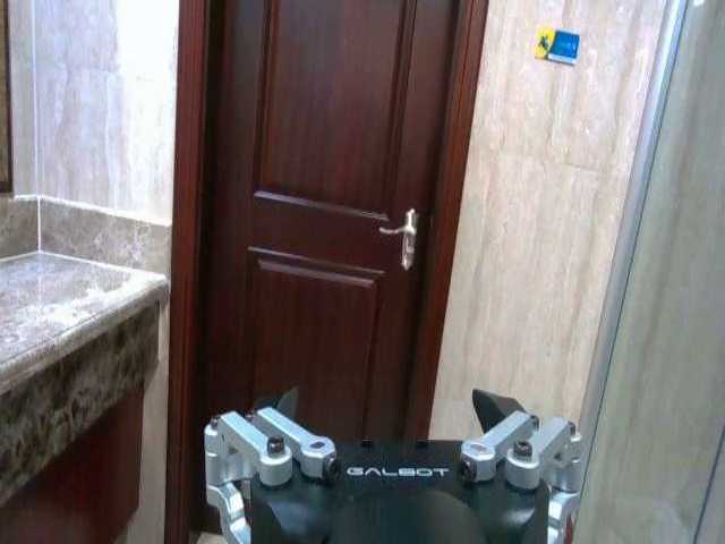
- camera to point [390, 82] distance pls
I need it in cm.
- 111.7 cm
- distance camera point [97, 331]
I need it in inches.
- 30.1 in
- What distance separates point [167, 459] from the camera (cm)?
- 112.1 cm
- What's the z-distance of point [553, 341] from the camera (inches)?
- 44.6 in
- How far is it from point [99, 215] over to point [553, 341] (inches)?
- 53.5 in
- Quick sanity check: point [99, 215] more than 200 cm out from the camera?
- nope
